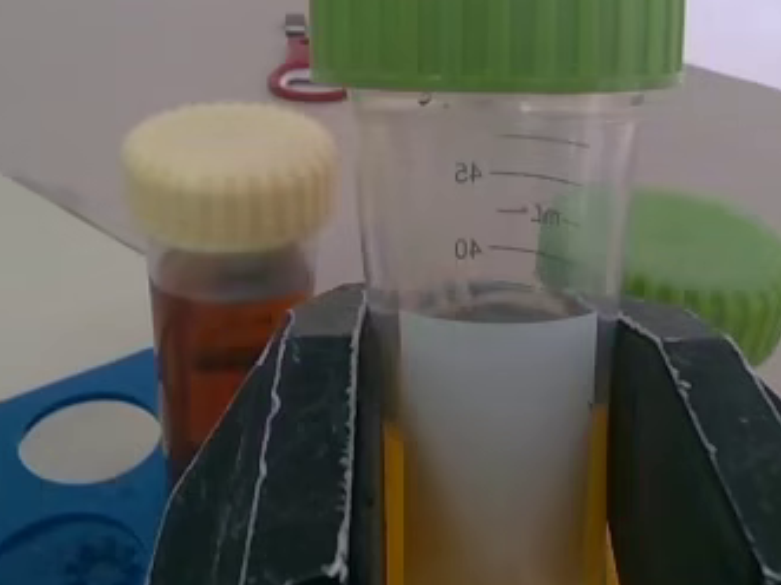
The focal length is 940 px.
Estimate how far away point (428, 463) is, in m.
0.084
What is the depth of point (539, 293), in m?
0.078
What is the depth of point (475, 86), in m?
0.071
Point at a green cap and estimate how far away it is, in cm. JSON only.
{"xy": [425, 15], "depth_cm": 7.1}
